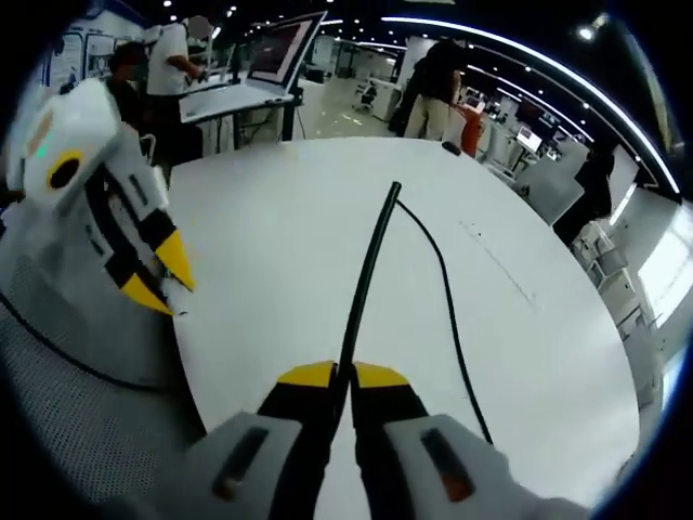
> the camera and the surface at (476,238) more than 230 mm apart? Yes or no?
yes
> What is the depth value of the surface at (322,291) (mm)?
about 297 mm
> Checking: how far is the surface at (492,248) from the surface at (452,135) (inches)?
about 70.5 in
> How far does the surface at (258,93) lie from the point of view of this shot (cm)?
about 45.1 cm
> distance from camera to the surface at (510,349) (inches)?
about 11.3 in
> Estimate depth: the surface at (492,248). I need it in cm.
about 44.5 cm
